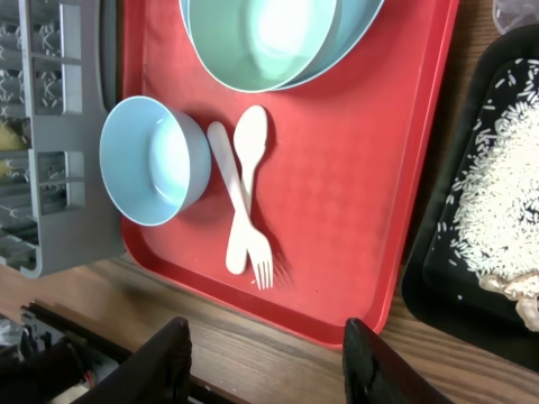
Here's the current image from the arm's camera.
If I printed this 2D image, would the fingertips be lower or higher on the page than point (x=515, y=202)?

In the 2D image, the fingertips appear lower than point (x=515, y=202).

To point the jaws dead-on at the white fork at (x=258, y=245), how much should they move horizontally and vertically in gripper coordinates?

It's 0.3 inches left and 4.0 inches down in the gripper's frame.

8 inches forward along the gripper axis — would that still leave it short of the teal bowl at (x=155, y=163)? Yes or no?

Yes

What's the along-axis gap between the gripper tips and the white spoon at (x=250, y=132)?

I'd say 9.5 inches.

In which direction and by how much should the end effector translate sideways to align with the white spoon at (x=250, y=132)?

About 0.6 inches left.

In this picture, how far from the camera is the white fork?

It's 13.0 inches away.

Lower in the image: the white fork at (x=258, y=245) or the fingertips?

The fingertips are lower in the image.

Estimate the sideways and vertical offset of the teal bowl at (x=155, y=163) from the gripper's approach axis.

The alignment correction needed for the teal bowl at (x=155, y=163) in the gripper's frame is 4.7 inches left and 2.1 inches down.

